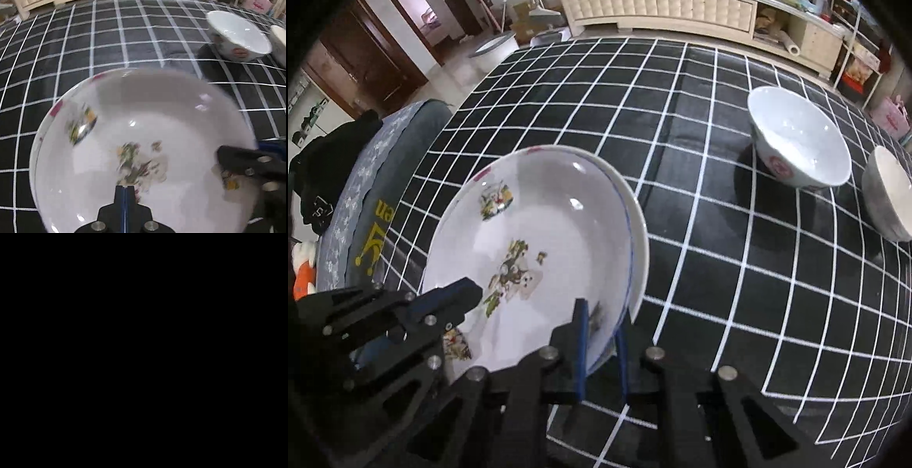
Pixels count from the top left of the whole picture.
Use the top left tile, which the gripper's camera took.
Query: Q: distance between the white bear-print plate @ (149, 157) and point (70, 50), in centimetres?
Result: 22.6 centimetres
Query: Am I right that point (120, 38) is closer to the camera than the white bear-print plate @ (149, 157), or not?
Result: No
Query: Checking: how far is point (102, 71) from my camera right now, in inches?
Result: 9.6 inches
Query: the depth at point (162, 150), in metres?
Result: 0.156 metres
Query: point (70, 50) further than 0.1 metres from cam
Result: Yes
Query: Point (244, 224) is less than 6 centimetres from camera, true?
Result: No
